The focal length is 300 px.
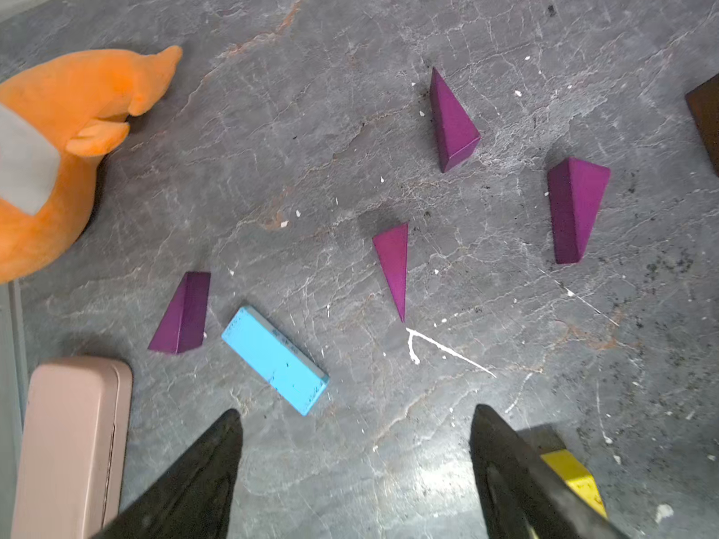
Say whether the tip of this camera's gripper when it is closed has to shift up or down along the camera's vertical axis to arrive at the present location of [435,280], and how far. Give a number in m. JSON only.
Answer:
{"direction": "up", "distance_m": 0.039}

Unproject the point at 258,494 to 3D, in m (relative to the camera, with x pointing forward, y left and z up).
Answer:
(0.240, 0.079, -0.164)

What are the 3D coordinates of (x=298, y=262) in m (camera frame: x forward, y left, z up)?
(0.241, 0.049, 0.006)

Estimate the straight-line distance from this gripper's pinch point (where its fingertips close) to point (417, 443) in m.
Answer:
0.152

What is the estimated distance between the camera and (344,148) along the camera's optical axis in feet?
0.785

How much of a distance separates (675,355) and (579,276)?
7.5 cm

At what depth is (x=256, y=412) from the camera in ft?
0.794

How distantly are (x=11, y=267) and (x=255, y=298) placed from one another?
6.66 inches

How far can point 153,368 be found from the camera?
0.256 m

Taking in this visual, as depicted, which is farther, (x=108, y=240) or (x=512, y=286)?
(x=108, y=240)

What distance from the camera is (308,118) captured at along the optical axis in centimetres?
24.4

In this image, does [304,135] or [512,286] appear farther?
[304,135]

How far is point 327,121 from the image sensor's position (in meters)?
0.242

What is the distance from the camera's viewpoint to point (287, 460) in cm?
23.7

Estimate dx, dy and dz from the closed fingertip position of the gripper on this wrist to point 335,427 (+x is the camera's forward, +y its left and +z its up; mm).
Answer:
(136, 18, -65)

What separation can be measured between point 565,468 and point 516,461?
6.81 inches

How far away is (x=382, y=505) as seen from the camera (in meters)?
0.227

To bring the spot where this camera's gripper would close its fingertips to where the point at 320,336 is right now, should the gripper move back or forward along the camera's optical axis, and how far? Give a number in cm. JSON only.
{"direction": "forward", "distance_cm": 14.0}

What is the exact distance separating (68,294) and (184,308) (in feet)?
0.461

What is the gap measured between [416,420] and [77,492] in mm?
259

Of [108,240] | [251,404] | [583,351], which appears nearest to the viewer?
[583,351]

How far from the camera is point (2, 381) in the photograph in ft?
0.975

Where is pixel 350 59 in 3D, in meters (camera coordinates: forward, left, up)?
(0.241, 0.007, 0.162)

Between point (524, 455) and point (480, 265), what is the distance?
16.8 cm

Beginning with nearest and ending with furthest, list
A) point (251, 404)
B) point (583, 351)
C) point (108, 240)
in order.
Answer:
point (583, 351), point (251, 404), point (108, 240)

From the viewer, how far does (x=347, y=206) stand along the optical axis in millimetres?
238

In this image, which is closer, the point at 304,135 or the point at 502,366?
the point at 502,366
